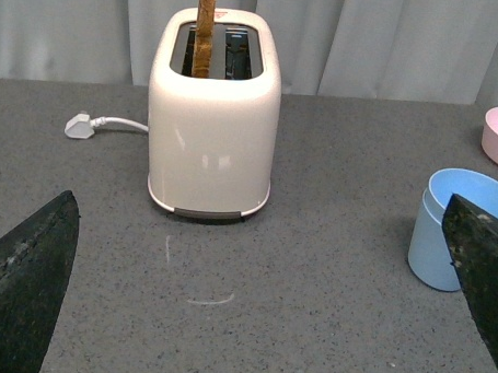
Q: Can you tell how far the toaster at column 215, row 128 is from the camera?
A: 15.8 inches
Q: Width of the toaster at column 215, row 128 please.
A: 4.8 inches
